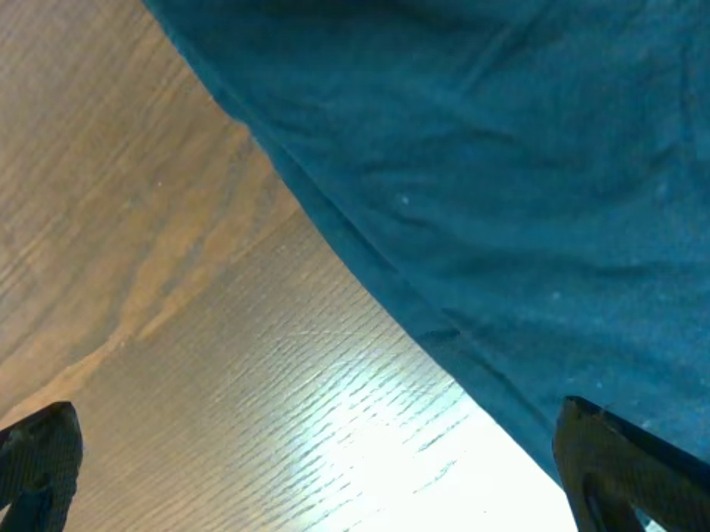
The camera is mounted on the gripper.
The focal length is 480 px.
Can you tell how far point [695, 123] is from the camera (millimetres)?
Somewhere near 222 millimetres.
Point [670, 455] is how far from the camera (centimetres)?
Estimated at 7.2 centimetres.
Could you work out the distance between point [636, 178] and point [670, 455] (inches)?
It's about 7.5 inches.
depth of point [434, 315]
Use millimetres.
The depth is 247 millimetres.
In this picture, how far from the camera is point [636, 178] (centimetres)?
About 22.9 centimetres.
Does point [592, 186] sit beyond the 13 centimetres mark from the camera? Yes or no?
Yes.
